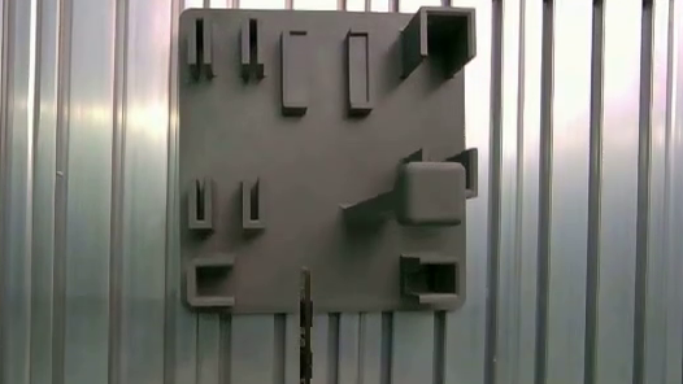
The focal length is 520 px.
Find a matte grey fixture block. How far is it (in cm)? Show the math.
Location: (327, 162)
Edge pixels: (327, 12), (329, 311)
Size in pixels = √((329 - 327)² + (311 - 12)²) = 299 px
Actual size ≈ 21.5 cm
Depth = focal length · actual size / size in pixels = 520 · 21.5 / 299 = 37.4 cm
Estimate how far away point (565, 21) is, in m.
0.387
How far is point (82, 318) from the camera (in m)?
0.366
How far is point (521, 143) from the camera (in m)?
0.385
